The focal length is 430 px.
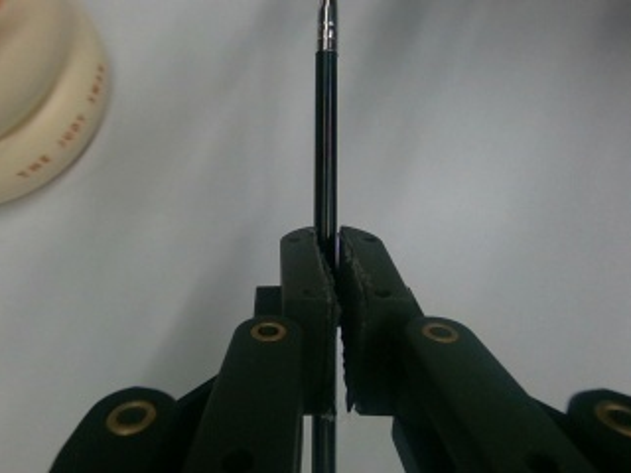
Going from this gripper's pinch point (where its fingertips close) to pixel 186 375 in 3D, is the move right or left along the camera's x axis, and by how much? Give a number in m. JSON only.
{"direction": "left", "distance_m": 0.050}

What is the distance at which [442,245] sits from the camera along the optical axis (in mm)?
172

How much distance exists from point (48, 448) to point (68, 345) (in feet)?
0.115

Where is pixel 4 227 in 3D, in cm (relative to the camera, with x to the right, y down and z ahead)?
(-12.4, -0.4, 16.2)

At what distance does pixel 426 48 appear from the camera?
196mm

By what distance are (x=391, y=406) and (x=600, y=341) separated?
129 mm

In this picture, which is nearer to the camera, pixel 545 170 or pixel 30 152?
pixel 30 152

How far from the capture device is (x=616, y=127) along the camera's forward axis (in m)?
0.191

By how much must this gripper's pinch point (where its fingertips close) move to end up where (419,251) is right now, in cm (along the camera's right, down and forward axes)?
(3.8, -0.2, 5.7)

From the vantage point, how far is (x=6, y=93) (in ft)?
0.397

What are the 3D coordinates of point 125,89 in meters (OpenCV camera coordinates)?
(-0.083, -0.064, 0.182)

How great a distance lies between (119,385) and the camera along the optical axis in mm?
150

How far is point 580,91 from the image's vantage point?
19.4 centimetres

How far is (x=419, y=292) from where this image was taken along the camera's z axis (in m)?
0.166

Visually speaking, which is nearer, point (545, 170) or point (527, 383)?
point (527, 383)

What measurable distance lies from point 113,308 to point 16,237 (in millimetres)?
50

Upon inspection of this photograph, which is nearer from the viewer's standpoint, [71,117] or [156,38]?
[71,117]

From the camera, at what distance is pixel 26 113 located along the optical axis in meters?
0.135

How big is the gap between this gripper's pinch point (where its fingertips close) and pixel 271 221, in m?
0.061

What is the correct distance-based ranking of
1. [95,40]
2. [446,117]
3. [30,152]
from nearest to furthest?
[30,152] → [95,40] → [446,117]

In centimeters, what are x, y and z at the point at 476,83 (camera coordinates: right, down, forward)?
(7.1, -6.7, 19.2)

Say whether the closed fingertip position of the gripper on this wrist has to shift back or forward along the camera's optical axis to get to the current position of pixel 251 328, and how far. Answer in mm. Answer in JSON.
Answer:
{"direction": "back", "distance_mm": 44}

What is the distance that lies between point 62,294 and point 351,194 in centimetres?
11.9

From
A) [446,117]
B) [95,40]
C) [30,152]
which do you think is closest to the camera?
[30,152]

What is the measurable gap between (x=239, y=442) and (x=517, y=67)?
203mm

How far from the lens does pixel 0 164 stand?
0.140 meters

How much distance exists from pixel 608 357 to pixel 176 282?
0.164 meters
